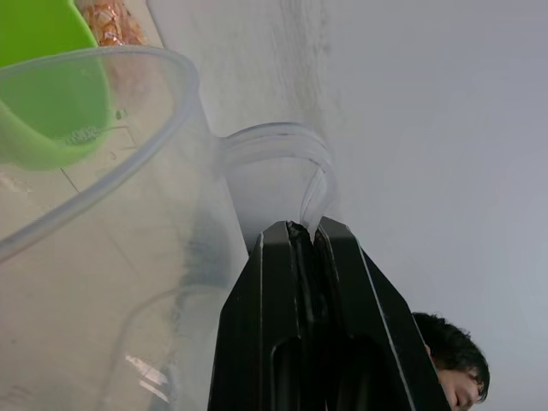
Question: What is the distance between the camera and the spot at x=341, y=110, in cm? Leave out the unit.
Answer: 59.1

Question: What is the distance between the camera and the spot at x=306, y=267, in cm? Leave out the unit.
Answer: 7.1

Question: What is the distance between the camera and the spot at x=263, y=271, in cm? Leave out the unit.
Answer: 6.6

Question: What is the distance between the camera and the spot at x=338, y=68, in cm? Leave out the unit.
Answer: 54.9

